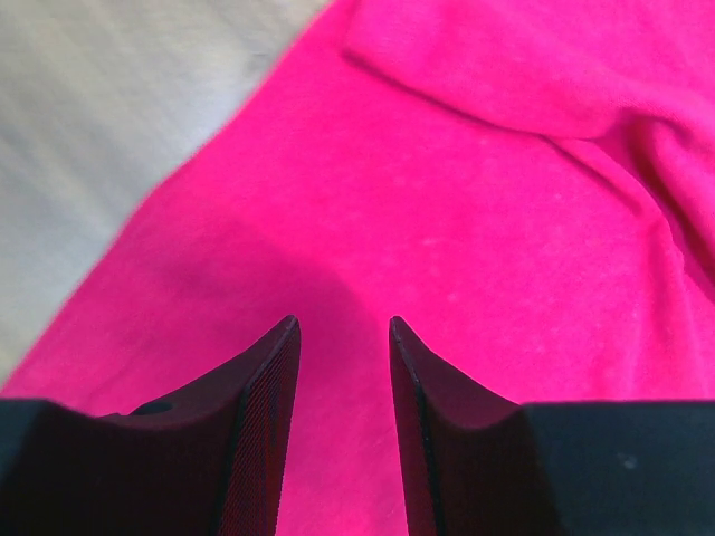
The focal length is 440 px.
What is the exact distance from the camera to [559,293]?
0.196 metres

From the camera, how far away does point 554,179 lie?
0.192 metres

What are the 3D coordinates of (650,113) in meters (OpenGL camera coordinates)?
(0.121, 0.067, -0.181)

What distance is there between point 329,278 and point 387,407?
5.9cm

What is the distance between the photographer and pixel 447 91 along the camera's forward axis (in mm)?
180

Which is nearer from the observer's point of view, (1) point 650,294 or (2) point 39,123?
(2) point 39,123

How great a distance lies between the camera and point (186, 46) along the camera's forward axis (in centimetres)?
16.1

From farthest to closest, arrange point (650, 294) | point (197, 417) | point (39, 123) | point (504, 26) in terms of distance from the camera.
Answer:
1. point (650, 294)
2. point (504, 26)
3. point (39, 123)
4. point (197, 417)

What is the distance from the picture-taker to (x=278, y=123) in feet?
0.551

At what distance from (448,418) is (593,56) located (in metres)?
0.197

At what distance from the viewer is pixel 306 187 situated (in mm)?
171

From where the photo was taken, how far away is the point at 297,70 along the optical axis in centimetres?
16.7

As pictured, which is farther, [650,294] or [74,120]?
[650,294]

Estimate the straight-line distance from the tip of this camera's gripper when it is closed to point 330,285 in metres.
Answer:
0.030

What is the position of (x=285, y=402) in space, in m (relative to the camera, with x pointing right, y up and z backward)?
(-0.021, -0.036, -0.122)

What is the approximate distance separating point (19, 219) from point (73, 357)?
0.172 feet

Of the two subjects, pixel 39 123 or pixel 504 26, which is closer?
pixel 39 123

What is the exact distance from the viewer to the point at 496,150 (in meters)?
0.186

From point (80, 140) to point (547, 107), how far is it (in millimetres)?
185

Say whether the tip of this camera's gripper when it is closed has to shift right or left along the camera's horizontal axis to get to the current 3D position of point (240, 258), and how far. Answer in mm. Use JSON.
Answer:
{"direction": "left", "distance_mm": 39}

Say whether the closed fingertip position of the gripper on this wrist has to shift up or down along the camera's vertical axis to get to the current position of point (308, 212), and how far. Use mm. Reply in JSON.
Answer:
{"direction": "up", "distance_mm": 43}

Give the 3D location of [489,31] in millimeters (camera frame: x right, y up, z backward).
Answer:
(54, 100, -179)

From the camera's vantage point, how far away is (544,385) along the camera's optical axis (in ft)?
0.645

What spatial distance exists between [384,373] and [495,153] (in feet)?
0.342

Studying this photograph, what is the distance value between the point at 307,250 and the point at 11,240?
0.104 m

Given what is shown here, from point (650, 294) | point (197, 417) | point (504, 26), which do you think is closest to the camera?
point (197, 417)

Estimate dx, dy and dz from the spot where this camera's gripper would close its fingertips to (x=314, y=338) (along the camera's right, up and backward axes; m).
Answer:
(-0.012, -0.007, -0.026)
